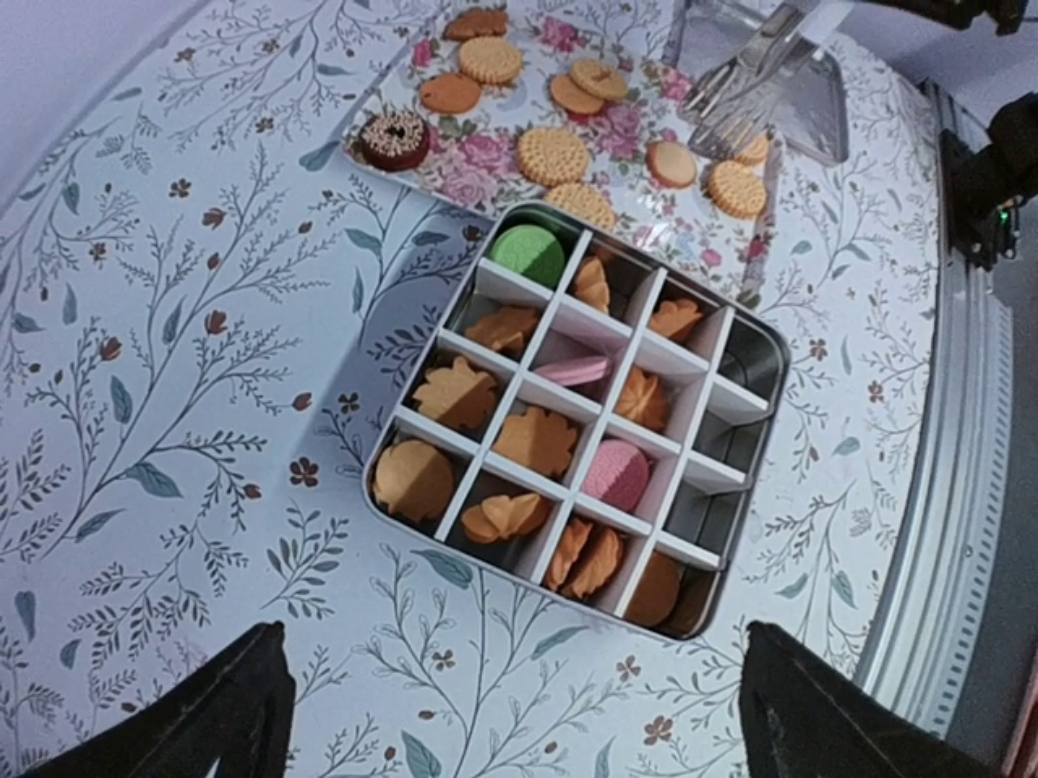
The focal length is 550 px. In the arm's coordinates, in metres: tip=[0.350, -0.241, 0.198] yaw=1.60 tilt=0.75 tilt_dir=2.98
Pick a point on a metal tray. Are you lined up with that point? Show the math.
Metal tray: pixel (719, 469)
Going straight down, the gripper lands at: (452, 581)
Error right in the picture ≈ 0.131 m
Error up in the picture ≈ 0.055 m
Picture right, in the arm's axes = (cos(yaw), sin(yaw)) = (cos(1.60), sin(1.60)) = (-0.029, 1.000)
Picture up, in the arm's axes = (-sin(yaw), cos(yaw)) = (-1.000, -0.029)
Move = error right * picture right + error up * picture up = 0.131 * (-0.029, 1.000) + 0.055 * (-1.000, -0.029) = (-0.059, 0.129) m
Target = tip + move = (0.350, -0.241) + (-0.059, 0.129) = (0.291, -0.112) m
Length of the move = sqrt((-0.059)^2 + 0.129^2) = 0.142 m
Lined up (within 0.02 m)? 0.142 >= 0.02, so no
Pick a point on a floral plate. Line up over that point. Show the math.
Floral plate: pixel (471, 170)
Going straight down, the gripper lands at: (452, 581)
Error right in the picture ≈ 0.004 m
Error up in the picture ≈ 0.253 m
Picture right, in the arm's axes = (cos(yaw), sin(yaw)) = (cos(1.60), sin(1.60)) = (-0.029, 1.000)
Picture up, in the arm's axes = (-sin(yaw), cos(yaw)) = (-1.000, -0.029)
Move = error right * picture right + error up * picture up = 0.004 * (-0.029, 1.000) + 0.253 * (-1.000, -0.029) = (-0.253, -0.003) m
Target = tip + move = (0.350, -0.241) + (-0.253, -0.003) = (0.097, -0.244) m
Length of the move = sqrt((-0.253)^2 + (-0.003)^2) = 0.253 m
Lined up before moving (within 0.02 m)? 0.253 >= 0.02, so no
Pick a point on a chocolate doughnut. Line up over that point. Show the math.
Chocolate doughnut: pixel (394, 138)
Going straight down, the gripper lands at: (452, 581)
Error right in the picture ≈ -0.046 m
Error up in the picture ≈ 0.262 m
Picture right, in the arm's axes = (cos(yaw), sin(yaw)) = (cos(1.60), sin(1.60)) = (-0.029, 1.000)
Picture up, in the arm's axes = (-sin(yaw), cos(yaw)) = (-1.000, -0.029)
Move = error right * picture right + error up * picture up = -0.046 * (-0.029, 1.000) + 0.262 * (-1.000, -0.029) = (-0.261, -0.054) m
Target = tip + move = (0.350, -0.241) + (-0.261, -0.054) = (0.089, -0.295) m
Length of the move = sqrt((-0.261)^2 + (-0.054)^2) = 0.267 m
Lined up before moving (within 0.02 m)? 0.267 >= 0.02, so no
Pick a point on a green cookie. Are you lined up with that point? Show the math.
Green cookie: pixel (527, 250)
Going straight down, the gripper lands at: (452, 581)
Error right in the picture ≈ 0.035 m
Error up in the picture ≈ 0.178 m
Picture right, in the arm's axes = (cos(yaw), sin(yaw)) = (cos(1.60), sin(1.60)) = (-0.029, 1.000)
Picture up, in the arm's axes = (-sin(yaw), cos(yaw)) = (-1.000, -0.029)
Move = error right * picture right + error up * picture up = 0.035 * (-0.029, 1.000) + 0.178 * (-1.000, -0.029) = (-0.179, 0.030) m
Target = tip + move = (0.350, -0.241) + (-0.179, 0.030) = (0.171, -0.211) m
Length of the move = sqrt((-0.179)^2 + 0.030^2) = 0.181 m
Lined up (within 0.02 m)? 0.181 >= 0.02, so no
